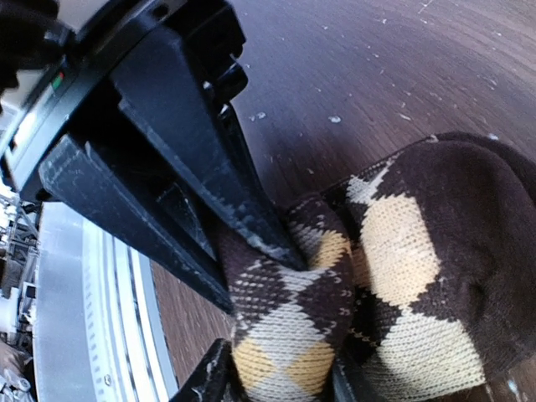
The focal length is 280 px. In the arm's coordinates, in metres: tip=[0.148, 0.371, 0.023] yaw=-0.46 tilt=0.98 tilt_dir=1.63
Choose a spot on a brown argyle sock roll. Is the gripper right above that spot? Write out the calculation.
Brown argyle sock roll: pixel (436, 221)
Where the gripper would land: (276, 351)
Error right in the image ≈ 0.060 m
Error up in the image ≈ 0.034 m
Image right, in the arm's axes = (cos(yaw), sin(yaw)) = (cos(-0.46), sin(-0.46)) = (0.896, -0.444)
Image up, in the arm's axes = (-sin(yaw), cos(yaw)) = (0.444, 0.896)
Move = error right * image right + error up * image up = 0.060 * (0.896, -0.444) + 0.034 * (0.444, 0.896) = (0.069, 0.004) m
Target = tip + move = (0.148, 0.371) + (0.069, 0.004) = (0.217, 0.375) m
Length of the move = sqrt(0.069^2 + 0.004^2) = 0.069 m
Lined up (within 0.02 m)? 0.069 >= 0.02, so no
